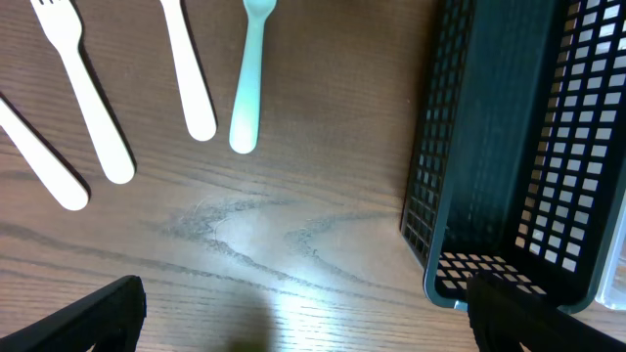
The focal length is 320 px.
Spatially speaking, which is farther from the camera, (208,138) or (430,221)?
(208,138)

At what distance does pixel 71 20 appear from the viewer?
23.1 cm

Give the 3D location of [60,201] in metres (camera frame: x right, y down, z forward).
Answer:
(-0.206, 0.020, 0.253)

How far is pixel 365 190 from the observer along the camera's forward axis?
0.281 meters

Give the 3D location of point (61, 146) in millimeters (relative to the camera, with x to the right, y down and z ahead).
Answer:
(-201, -24, 248)

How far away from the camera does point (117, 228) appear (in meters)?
0.264

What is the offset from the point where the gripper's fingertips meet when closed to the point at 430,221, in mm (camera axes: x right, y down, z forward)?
(81, -2, 125)

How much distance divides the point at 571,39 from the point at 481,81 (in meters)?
0.069

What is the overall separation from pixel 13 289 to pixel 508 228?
17.17 inches

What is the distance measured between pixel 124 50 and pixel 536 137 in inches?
13.62

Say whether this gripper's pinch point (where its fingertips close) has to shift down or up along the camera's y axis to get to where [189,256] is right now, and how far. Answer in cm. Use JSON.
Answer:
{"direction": "down", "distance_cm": 3.6}

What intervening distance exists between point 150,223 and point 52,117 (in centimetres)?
10.9

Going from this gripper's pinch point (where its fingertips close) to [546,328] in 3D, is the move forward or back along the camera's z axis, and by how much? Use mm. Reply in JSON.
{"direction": "back", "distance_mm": 30}

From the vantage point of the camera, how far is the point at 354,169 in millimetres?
277

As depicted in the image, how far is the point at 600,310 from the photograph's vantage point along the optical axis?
330mm

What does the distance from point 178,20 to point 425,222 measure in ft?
0.782

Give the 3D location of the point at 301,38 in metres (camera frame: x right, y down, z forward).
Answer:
(-0.011, -0.111, 0.254)

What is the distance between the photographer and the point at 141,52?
0.243 meters

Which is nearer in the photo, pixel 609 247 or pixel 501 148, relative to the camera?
pixel 609 247

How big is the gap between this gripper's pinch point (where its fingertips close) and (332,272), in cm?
20.4

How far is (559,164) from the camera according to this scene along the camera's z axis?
25.0 centimetres

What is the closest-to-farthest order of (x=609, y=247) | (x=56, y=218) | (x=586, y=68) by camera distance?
(x=609, y=247)
(x=586, y=68)
(x=56, y=218)

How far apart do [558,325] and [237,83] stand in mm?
245

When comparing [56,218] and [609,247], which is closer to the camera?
[609,247]

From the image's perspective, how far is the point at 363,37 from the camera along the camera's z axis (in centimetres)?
25.9

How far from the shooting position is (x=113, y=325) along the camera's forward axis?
0.261 ft

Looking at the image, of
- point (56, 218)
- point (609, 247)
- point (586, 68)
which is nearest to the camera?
point (609, 247)
